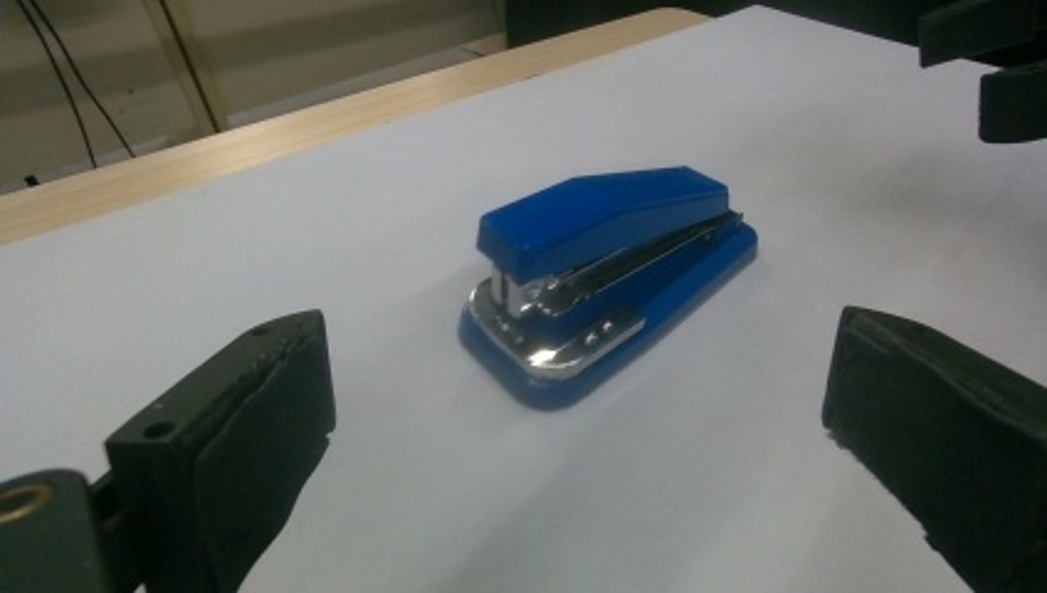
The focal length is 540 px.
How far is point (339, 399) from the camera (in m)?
0.184
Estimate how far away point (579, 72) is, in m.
0.388
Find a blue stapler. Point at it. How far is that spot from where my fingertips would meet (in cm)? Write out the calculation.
Where the fingertips would meet: at (569, 332), depth ≈ 11.4 cm
Blue stapler: at (616, 245), depth ≈ 18.0 cm
Forward = object depth - fingertip depth = 18.0 - 11.4 = 6.6 cm
Right of the fingertips ≈ 2.1 cm
Down from the fingertips ≈ -2.5 cm
Distance = √(forward² + right² + down²) = √(6.6² + 2.1² + (-2.5)²) = 7.4 cm
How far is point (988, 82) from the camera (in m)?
0.174
